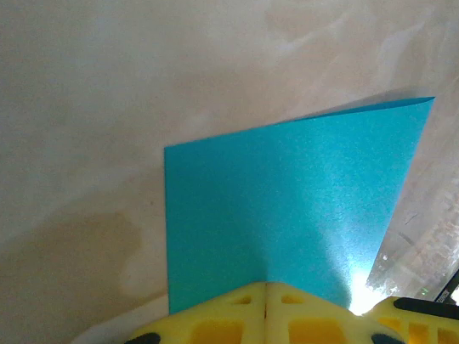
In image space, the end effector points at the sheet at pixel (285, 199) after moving up.
